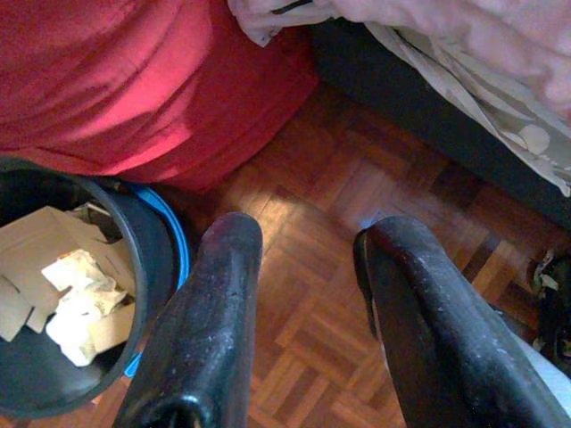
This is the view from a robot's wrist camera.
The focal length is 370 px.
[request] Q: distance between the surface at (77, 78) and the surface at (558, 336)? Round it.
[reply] Estimated: 0.74 metres.
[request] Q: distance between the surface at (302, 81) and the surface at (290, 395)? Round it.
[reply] Estimated: 0.56 metres.
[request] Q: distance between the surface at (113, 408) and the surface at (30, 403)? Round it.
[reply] Estimated: 0.31 metres.
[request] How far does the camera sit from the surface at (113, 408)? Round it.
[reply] Around 0.71 metres.
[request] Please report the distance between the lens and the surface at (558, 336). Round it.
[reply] Roughly 0.58 metres.
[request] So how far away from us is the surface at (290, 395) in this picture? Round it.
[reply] That's 0.67 metres.
